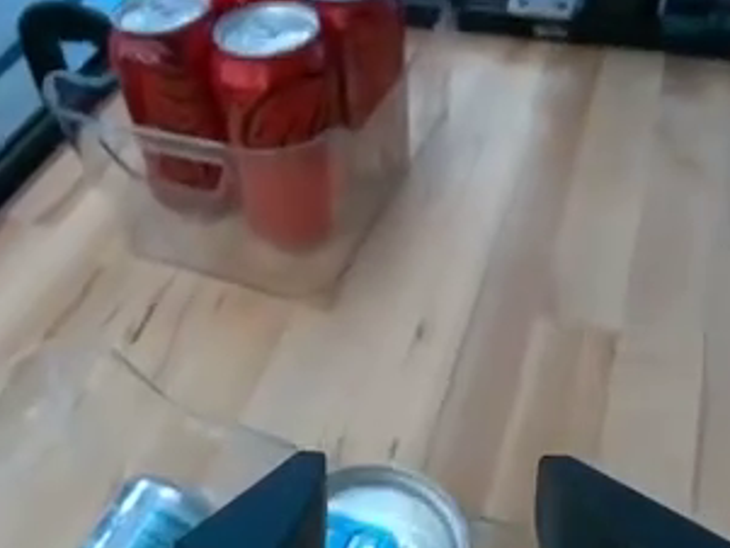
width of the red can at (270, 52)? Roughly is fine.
57 mm
